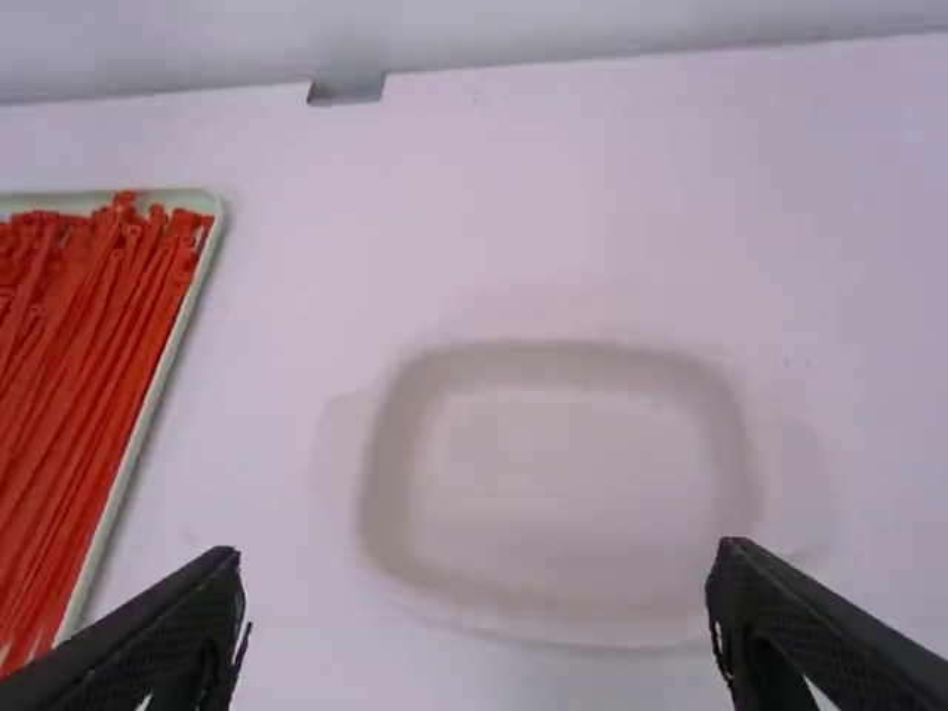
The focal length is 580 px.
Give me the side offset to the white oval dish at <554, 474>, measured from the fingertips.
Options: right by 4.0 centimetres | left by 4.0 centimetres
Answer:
right by 4.0 centimetres
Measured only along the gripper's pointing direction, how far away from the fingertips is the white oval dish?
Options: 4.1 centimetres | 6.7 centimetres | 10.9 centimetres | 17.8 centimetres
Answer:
17.8 centimetres
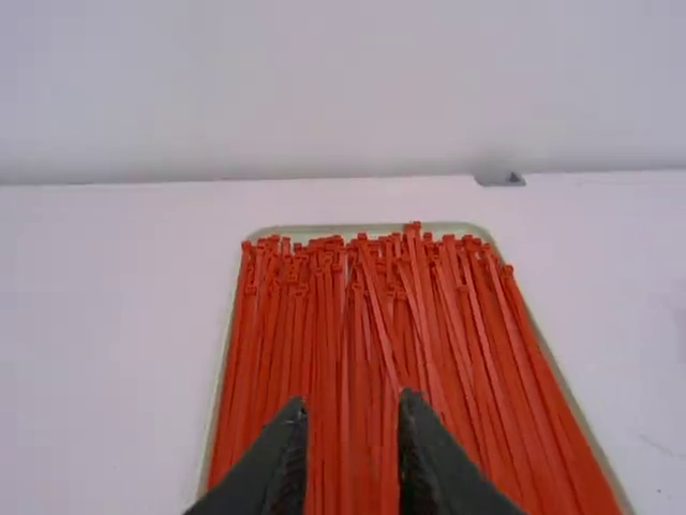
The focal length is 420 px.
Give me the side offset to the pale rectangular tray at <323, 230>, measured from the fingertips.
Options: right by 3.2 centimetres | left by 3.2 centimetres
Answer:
left by 3.2 centimetres
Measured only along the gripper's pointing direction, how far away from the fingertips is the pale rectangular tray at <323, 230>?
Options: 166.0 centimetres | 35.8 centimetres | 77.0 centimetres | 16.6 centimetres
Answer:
35.8 centimetres
